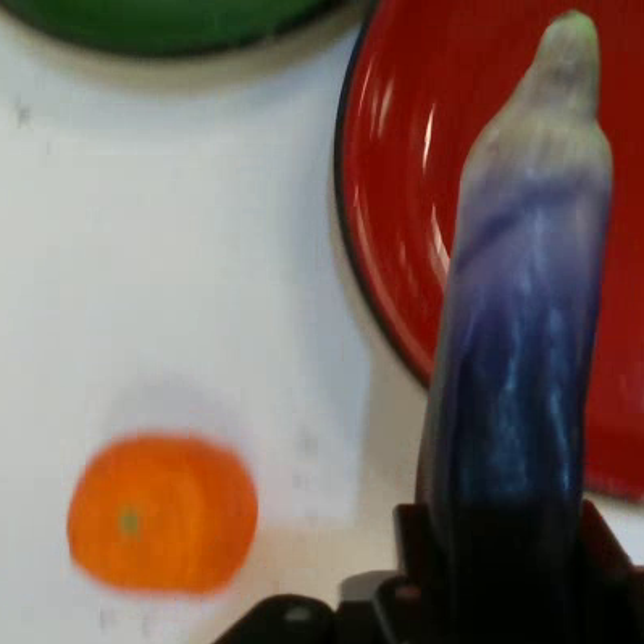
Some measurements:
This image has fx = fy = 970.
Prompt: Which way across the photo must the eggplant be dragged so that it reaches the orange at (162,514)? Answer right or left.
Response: Left

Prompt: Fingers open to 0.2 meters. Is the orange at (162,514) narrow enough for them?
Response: Yes

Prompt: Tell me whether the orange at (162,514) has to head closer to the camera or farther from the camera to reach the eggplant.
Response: Closer

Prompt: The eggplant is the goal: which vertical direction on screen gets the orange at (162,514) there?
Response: Up

